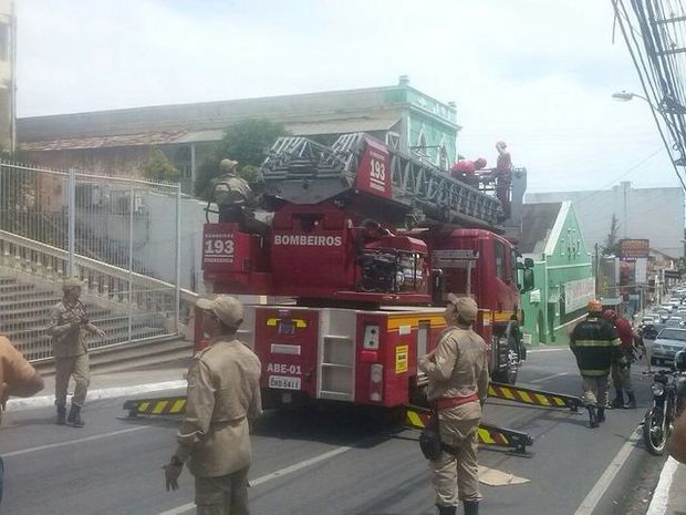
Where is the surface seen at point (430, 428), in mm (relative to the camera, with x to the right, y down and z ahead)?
(660, 1278, 5990)

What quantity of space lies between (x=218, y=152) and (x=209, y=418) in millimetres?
27248

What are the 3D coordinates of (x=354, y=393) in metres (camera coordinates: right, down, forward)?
(0.13, 1.50, 8.84)

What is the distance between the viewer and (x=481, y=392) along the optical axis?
671 cm

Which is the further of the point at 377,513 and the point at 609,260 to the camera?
the point at 609,260

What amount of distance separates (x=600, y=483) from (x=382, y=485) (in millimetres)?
2189

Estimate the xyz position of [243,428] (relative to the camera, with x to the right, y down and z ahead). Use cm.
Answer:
(-55, 95, 444)

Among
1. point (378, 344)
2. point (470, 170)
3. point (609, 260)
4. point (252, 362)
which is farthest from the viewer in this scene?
point (609, 260)

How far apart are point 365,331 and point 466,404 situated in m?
2.99

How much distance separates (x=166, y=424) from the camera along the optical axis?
32.3 feet

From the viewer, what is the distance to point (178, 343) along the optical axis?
1657cm

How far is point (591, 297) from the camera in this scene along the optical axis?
5461cm

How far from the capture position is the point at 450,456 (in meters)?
5.93

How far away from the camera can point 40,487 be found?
6.81 m

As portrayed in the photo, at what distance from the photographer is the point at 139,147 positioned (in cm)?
3600

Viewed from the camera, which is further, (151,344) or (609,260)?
(609,260)

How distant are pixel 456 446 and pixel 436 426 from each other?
0.21 meters

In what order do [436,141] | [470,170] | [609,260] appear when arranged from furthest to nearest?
[609,260] > [436,141] > [470,170]

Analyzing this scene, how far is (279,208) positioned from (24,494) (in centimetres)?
473

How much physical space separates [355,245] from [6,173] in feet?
23.9

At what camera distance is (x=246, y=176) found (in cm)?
2655

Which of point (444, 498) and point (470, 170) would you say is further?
point (470, 170)

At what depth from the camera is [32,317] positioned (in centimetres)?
1434
